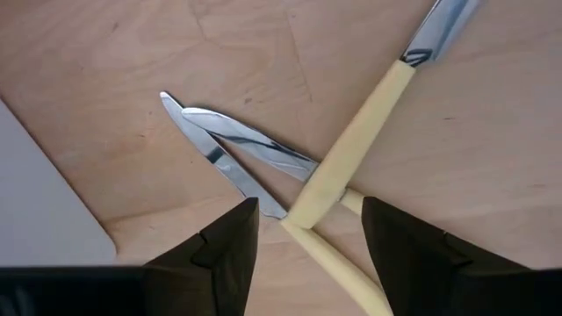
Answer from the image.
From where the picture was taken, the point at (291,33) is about 14 centimeters away.
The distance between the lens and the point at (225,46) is 15 centimeters.
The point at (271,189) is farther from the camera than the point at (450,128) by 4 centimeters.
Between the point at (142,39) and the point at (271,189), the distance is 12 centimeters.
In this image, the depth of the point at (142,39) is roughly 16 centimeters.
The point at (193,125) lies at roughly 17 centimeters from the camera.
